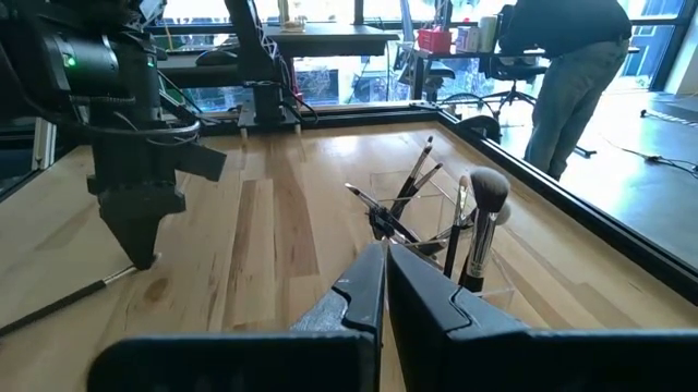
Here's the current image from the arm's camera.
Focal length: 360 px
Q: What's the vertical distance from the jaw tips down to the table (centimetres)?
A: 17.1
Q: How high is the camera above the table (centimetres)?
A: 24.1
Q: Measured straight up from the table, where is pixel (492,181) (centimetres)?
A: 14.0
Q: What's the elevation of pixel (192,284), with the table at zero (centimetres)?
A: 0.0
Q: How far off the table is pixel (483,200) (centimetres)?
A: 12.9
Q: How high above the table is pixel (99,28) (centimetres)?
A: 22.1
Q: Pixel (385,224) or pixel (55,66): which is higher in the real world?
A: pixel (55,66)
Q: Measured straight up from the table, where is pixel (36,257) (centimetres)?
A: 0.0
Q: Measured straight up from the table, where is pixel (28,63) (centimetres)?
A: 20.6
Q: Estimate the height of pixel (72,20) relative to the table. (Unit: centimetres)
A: 22.7
